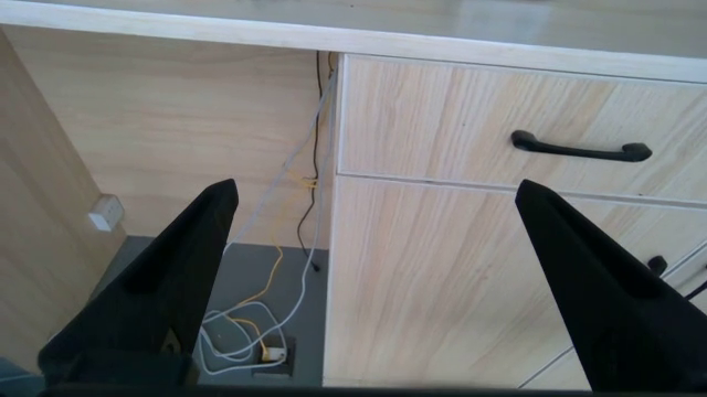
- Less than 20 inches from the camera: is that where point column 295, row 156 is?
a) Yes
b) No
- b
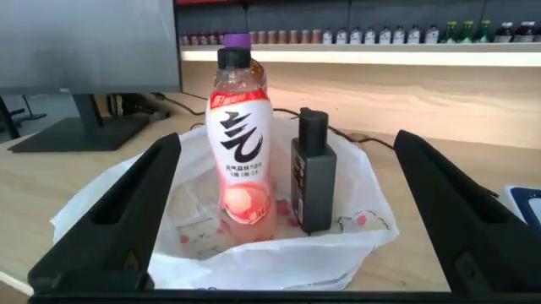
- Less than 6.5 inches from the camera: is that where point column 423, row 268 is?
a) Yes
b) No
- b
